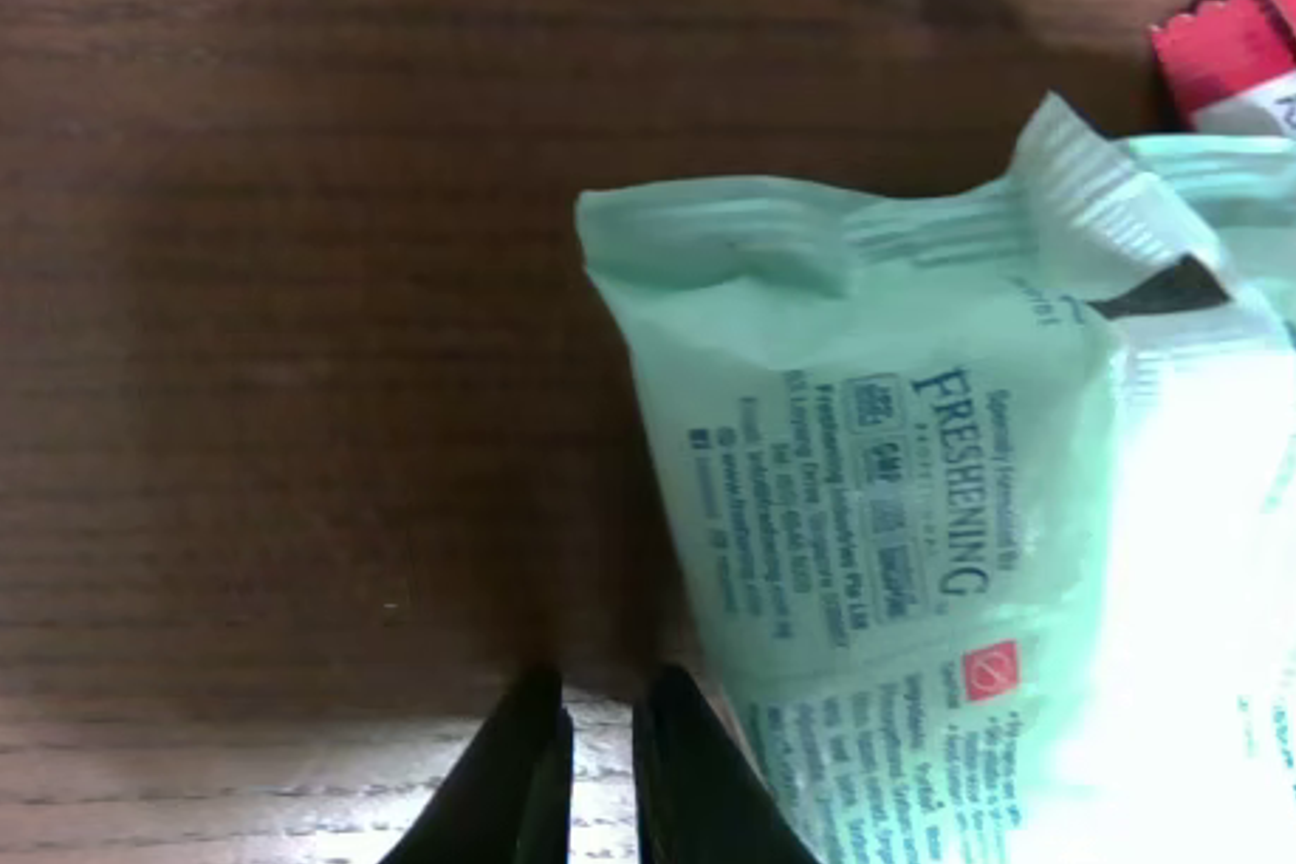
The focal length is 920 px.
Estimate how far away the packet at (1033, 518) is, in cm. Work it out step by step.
Actual span ≈ 4.7 cm
Opposite edges: (691, 589), (1272, 470)
Apparent span = √((1272 - 691)² + (589 - 470)²) = 593 px
Depth = focal length × actual span / apparent span = 920 × 4.7 / 593 = 7.3 cm
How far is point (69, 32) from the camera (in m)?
0.082
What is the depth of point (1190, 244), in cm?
7.0
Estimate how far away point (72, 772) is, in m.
0.095
